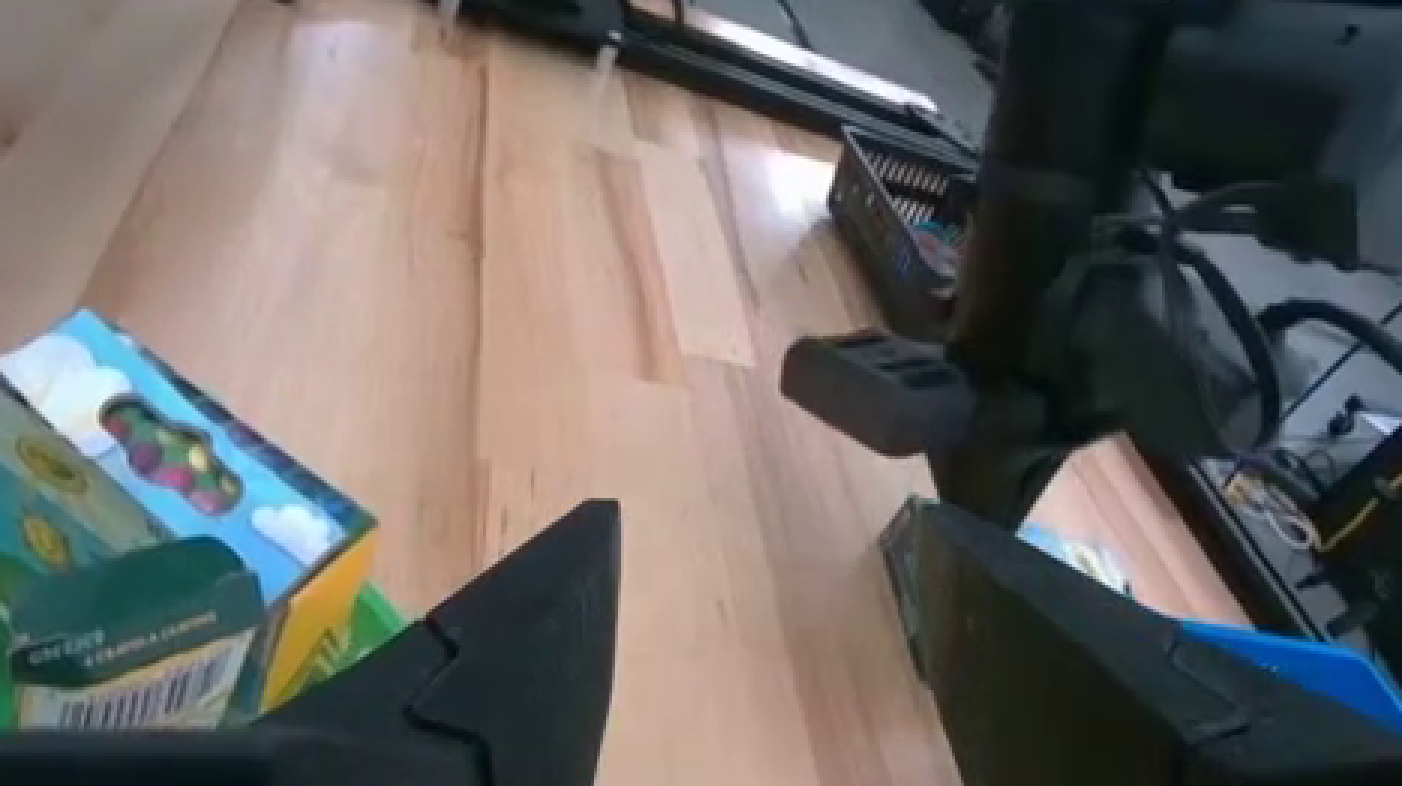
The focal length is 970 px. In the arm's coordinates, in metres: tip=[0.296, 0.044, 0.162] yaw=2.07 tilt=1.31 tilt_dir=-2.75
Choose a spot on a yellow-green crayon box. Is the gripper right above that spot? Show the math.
Yellow-green crayon box: pixel (133, 469)
Where the gripper would land: below the picture
Error right in the picture ≈ -0.089 m
Error up in the picture ≈ 0.052 m
Picture right, in the arm's axes = (cos(yaw), sin(yaw)) = (cos(2.07), sin(2.07)) = (-0.479, 0.878)
Picture up, in the arm's axes = (-sin(yaw), cos(yaw)) = (-0.878, -0.479)
Move = error right × picture right + error up × picture up = -0.089 × (-0.479, 0.878) + 0.052 × (-0.878, -0.479) = (-0.003, -0.103) m
Goal = tip + move = (0.296, 0.044) + (-0.003, -0.103) = (0.293, -0.059) m
Distance to move = √((-0.003)² + (-0.103)²) = 0.103 m
Lined up (within 0.02 m)? 0.103 ≥ 0.02, so no
